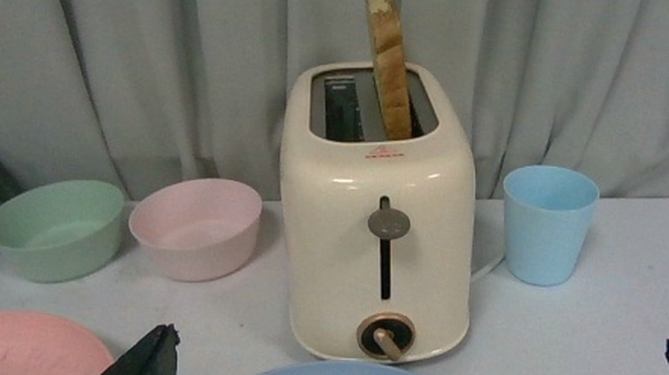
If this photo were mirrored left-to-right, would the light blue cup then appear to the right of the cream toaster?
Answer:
no
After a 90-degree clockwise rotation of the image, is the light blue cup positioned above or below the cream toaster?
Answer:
below
